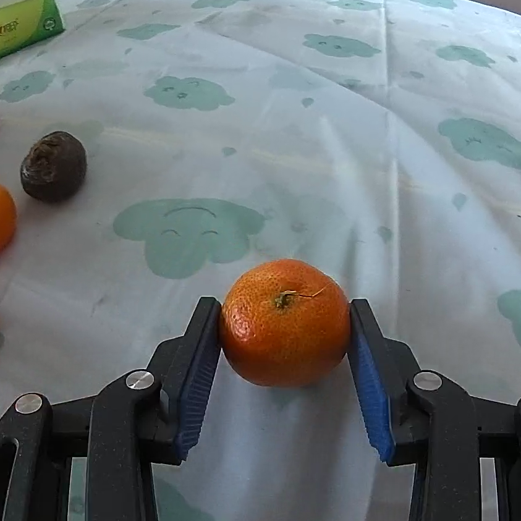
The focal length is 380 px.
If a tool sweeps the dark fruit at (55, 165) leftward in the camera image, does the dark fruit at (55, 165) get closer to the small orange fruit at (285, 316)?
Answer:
No.
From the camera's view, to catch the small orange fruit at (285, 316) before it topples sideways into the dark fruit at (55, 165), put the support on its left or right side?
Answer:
Left.
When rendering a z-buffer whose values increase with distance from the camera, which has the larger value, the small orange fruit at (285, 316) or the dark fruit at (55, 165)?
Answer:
The dark fruit.
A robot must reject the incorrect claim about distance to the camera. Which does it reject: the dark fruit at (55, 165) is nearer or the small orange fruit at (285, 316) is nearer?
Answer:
The dark fruit is nearer.
